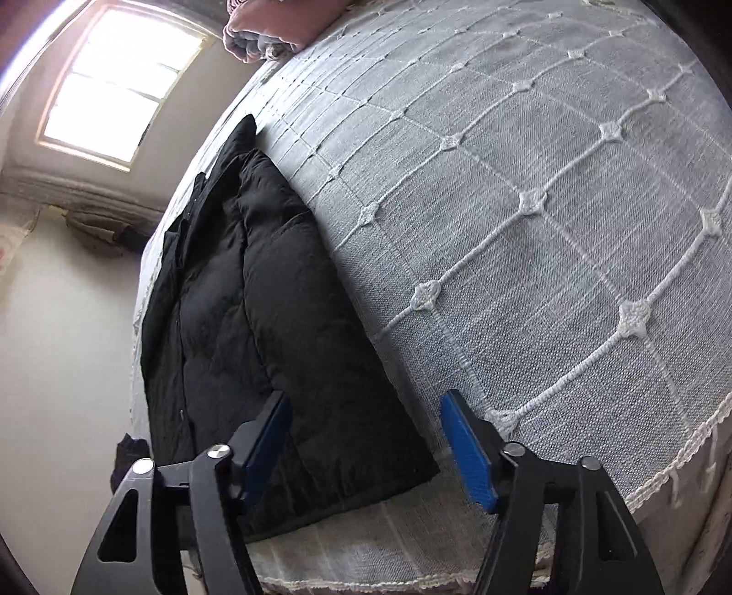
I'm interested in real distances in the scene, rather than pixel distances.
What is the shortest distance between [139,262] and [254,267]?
2809mm

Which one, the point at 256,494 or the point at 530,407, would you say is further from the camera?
the point at 530,407

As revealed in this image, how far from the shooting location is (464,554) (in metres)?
0.09

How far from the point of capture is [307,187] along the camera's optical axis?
23.3 cm

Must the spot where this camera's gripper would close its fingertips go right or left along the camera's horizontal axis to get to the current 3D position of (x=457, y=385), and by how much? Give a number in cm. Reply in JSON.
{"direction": "right", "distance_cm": 3.8}

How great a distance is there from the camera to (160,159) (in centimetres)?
171.7

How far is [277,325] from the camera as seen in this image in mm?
163

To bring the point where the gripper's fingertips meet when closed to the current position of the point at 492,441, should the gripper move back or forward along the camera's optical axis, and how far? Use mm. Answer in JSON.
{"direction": "back", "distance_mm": 52}

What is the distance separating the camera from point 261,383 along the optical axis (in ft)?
0.57

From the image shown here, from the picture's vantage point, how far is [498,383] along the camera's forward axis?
107 millimetres

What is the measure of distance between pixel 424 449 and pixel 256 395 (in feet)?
0.40

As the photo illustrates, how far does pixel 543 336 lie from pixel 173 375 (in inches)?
17.71

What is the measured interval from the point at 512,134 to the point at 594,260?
0.09 metres

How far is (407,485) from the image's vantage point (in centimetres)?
10.8

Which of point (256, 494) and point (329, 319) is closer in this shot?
point (256, 494)

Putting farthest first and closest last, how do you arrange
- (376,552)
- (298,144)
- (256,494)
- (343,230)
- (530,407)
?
1. (298,144)
2. (343,230)
3. (376,552)
4. (530,407)
5. (256,494)

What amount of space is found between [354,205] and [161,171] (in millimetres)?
2800

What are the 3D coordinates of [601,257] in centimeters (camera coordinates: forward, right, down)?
(8.6, 9.7, -2.6)

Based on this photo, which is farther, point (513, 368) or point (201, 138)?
point (201, 138)

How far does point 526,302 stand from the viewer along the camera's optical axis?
106 millimetres

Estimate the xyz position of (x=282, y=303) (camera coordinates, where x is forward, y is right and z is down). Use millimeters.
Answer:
(163, -51, -10)

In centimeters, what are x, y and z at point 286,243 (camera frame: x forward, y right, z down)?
(18.0, -5.5, -5.2)

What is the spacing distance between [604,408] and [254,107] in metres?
0.82

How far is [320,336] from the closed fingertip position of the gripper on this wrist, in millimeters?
40

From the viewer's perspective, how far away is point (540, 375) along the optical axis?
9.6 cm

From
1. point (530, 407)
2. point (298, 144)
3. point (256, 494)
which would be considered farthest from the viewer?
point (298, 144)

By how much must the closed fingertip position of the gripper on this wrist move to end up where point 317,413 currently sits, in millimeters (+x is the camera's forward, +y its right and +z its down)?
(5, -26, 10)
